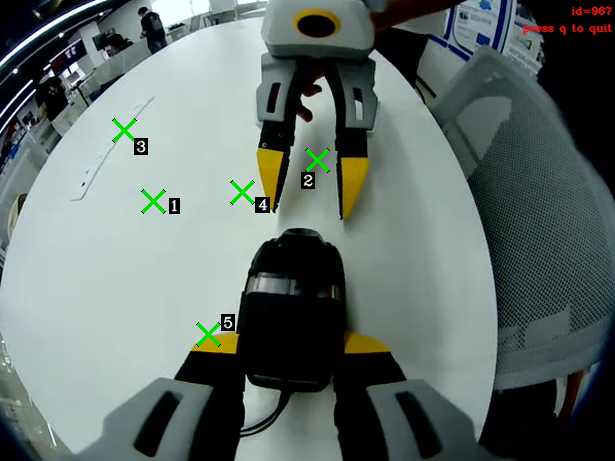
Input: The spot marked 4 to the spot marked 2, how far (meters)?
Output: I'd say 0.086 meters.
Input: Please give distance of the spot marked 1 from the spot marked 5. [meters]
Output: Best guess: 0.160 meters.
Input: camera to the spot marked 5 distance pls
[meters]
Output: Roughly 0.143 meters from the viewpoint.
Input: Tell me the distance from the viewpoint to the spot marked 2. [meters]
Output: It's roughly 0.224 meters from the lens.
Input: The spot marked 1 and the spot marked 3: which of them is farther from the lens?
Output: The spot marked 3 sits farther back.
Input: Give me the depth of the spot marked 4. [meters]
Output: The depth is 0.204 meters.
